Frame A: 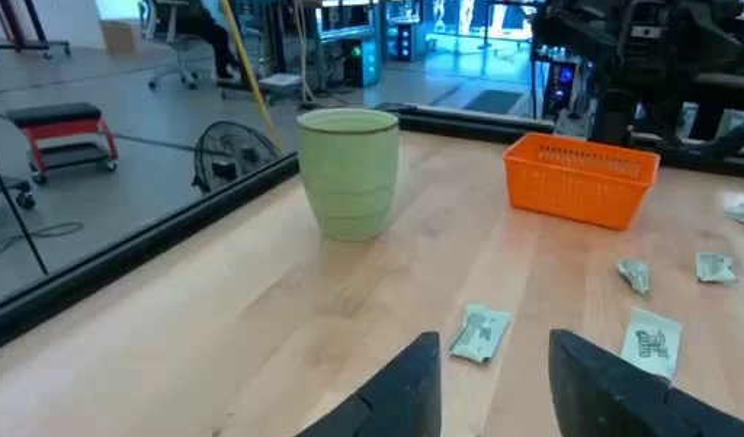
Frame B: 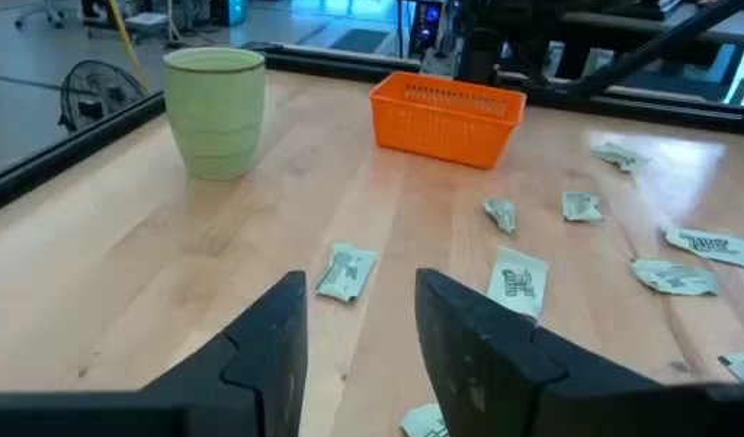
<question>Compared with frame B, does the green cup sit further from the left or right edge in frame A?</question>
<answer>Left.</answer>
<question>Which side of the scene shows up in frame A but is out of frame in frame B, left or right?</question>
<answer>Left.</answer>
